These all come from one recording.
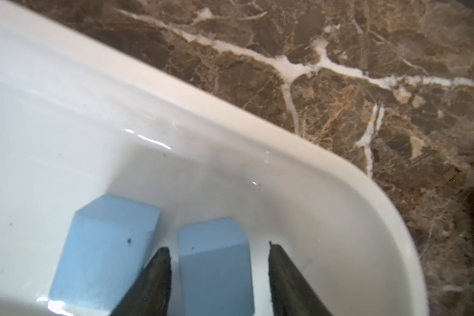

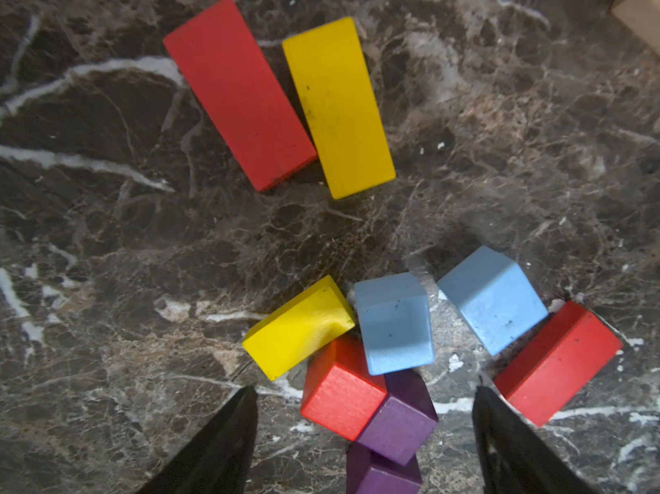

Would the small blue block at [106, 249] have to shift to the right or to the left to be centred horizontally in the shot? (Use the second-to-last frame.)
right

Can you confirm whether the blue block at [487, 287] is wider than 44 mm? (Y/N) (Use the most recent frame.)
N

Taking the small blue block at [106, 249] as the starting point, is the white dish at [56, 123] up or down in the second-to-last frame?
up

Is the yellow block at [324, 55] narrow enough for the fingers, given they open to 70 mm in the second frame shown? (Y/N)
Y

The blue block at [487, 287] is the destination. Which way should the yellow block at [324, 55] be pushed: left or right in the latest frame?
right

